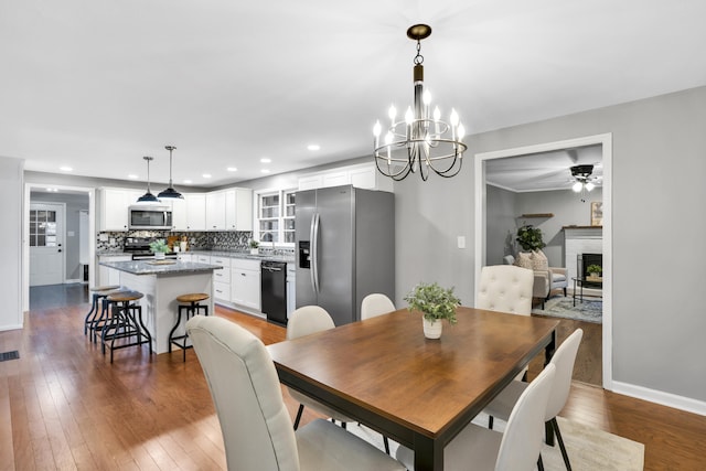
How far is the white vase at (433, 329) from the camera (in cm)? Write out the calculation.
Edge pixels: (432, 319), (432, 339)
Real size ≈ 10.3 cm
Apparent size = 339 - 319 = 20 px
Focal length ≈ 350 px
Distance = focal length × real size / apparent size = 350 × 10.3 / 20 = 180.3 cm
